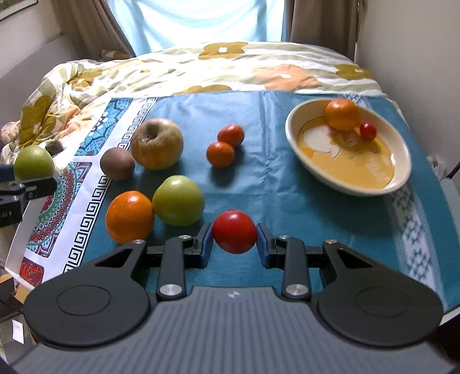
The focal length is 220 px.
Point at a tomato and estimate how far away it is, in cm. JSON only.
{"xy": [234, 231], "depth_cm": 13.0}
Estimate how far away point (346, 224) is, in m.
0.223
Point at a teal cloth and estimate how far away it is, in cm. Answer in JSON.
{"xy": [287, 187], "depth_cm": 26.0}
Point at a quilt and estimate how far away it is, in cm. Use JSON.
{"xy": [201, 72], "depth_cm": 92.8}
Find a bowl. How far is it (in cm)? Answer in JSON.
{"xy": [402, 170], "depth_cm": 23.4}
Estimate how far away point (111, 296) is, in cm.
4.8
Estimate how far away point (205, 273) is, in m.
0.202
